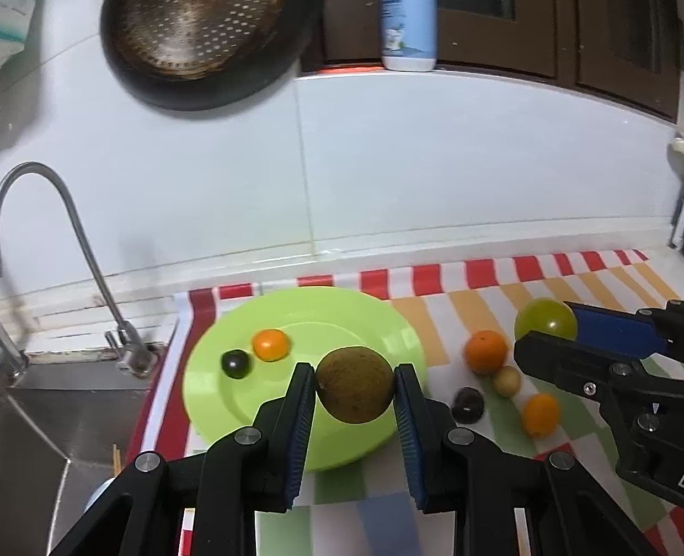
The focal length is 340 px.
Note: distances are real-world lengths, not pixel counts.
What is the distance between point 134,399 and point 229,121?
0.308 m

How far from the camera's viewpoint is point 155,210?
1.118ft

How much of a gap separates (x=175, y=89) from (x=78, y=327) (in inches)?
14.05

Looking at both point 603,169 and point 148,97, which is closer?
point 148,97

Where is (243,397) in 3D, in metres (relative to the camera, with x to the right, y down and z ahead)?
(-0.087, 0.105, 0.277)

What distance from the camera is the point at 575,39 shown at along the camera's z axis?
1.050 ft

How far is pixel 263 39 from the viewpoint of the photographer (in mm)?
231

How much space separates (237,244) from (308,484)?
0.884 feet

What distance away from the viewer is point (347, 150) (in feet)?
1.108

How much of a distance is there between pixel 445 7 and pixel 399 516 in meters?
0.526

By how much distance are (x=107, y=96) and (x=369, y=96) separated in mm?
282

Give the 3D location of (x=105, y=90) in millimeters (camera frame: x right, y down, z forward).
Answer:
(-252, -200, 253)

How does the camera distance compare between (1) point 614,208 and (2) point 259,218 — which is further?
(1) point 614,208

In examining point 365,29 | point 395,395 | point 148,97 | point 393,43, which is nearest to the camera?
point 395,395

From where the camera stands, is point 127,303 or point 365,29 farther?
point 127,303

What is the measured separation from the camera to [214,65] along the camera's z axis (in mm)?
238

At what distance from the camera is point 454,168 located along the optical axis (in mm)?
360

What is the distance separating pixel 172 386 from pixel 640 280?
64.0 cm

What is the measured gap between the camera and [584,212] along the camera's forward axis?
1.349 ft

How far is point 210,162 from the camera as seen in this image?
0.323m

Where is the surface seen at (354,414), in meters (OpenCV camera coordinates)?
(0.004, 0.045, 0.105)

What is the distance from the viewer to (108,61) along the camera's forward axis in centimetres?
22.2

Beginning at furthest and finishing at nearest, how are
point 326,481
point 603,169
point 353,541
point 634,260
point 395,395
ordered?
point 634,260, point 603,169, point 326,481, point 353,541, point 395,395
